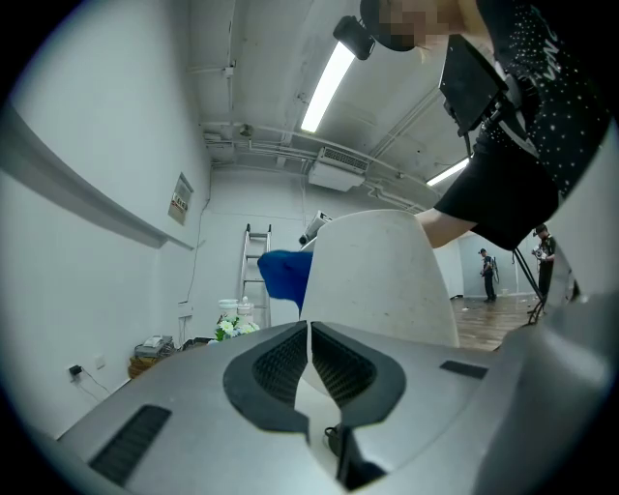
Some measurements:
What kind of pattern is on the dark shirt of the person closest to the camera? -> Small white specks and white lettering
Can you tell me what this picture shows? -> A fisheye view from a gripper shows a person in dark clothes leaning over a white, tapered object in a white-walled room, with a ladder at the back and other people in the distance.
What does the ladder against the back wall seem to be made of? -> It seems to be made of metal.
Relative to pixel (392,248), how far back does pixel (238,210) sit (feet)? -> Pixel (238,210) is farther by 7.3 feet.
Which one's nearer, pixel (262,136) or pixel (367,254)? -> Going with pixel (367,254).
